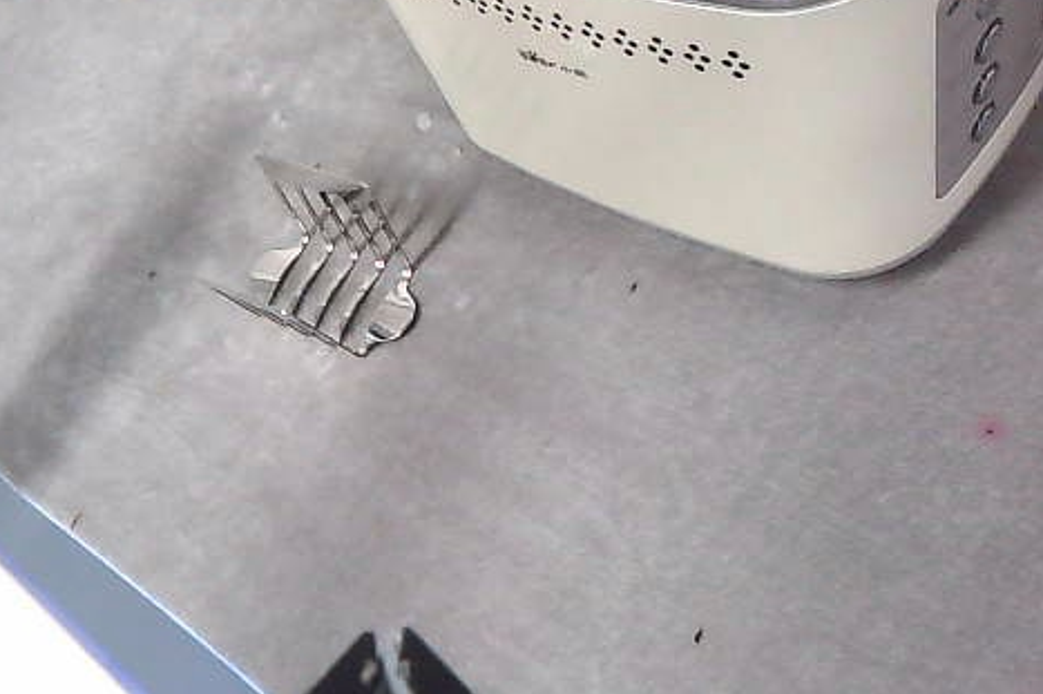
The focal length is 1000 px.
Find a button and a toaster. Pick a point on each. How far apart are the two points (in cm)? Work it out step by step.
Button: pixel (992, 30), depth: about 31.5 cm
Toaster: pixel (796, 99), depth: about 31.3 cm
Offset in the image plane: about 6.7 cm
Depth offset = 31.5 - 31.3 = 0.2 cm
Distance = sqrt(offset in the image plane^2 + depth offset^2) = sqrt(6.7^2 + 0.2^2) = 6.7 cm
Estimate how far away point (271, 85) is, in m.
0.62
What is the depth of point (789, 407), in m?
0.41
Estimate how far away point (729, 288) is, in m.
0.44
